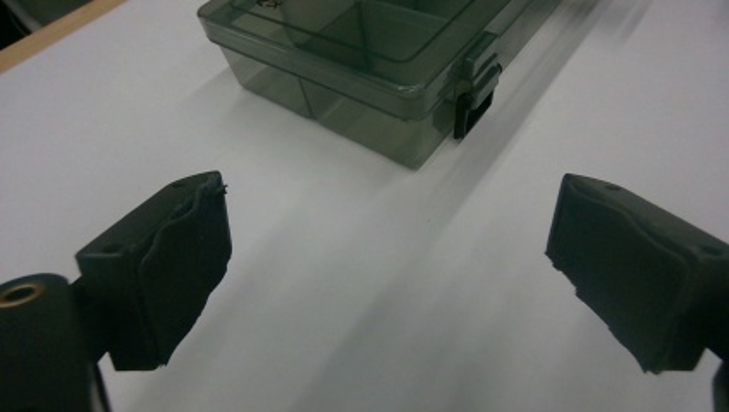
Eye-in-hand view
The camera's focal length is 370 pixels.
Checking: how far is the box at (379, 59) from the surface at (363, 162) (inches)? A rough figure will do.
2 in
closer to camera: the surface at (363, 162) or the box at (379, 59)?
the box at (379, 59)
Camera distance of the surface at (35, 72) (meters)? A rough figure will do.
0.27 m
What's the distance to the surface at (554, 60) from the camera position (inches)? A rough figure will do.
8 in
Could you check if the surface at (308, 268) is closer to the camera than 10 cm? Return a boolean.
false
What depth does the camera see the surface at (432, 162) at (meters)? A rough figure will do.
0.17 m
